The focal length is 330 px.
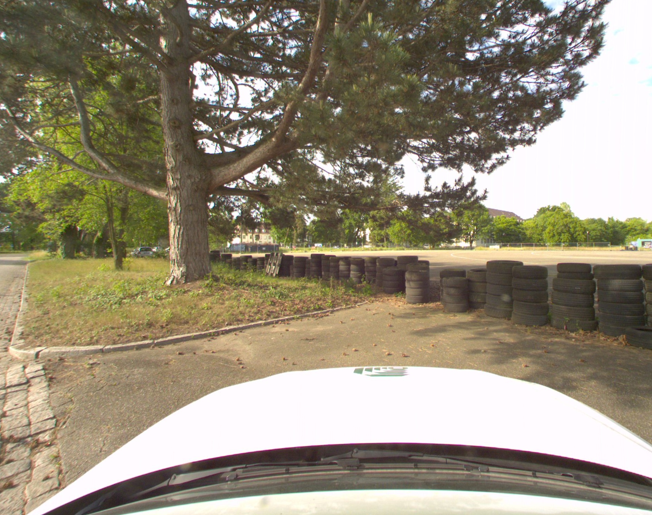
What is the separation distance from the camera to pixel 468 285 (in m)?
7.32

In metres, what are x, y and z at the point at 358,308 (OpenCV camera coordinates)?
(0.83, 1.20, 7.93)

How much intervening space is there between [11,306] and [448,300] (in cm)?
1188

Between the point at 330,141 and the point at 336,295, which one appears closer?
the point at 330,141

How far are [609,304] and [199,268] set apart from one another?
9.22m

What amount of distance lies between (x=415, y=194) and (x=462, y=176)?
5.57 ft

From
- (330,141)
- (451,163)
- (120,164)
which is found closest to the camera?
(330,141)

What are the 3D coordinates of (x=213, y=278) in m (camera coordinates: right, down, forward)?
(-3.00, 0.54, 9.83)

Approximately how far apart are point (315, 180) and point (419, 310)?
395cm

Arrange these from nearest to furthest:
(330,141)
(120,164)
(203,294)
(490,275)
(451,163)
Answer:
(330,141)
(490,275)
(203,294)
(451,163)
(120,164)

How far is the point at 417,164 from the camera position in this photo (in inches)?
419

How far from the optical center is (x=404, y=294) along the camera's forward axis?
31.9ft

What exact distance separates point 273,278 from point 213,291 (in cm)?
532

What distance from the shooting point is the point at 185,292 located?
8514 mm

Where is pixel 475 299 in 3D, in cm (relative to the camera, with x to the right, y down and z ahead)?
(345, 97, 725)

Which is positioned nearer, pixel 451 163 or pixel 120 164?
pixel 451 163

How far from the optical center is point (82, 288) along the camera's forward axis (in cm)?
1162

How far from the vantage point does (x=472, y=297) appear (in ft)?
23.7

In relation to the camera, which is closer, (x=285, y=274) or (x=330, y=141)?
(x=330, y=141)

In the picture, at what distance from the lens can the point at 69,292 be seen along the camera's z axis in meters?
11.2

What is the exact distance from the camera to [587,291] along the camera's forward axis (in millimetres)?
5207

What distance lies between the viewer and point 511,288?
636cm

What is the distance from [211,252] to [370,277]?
5471mm
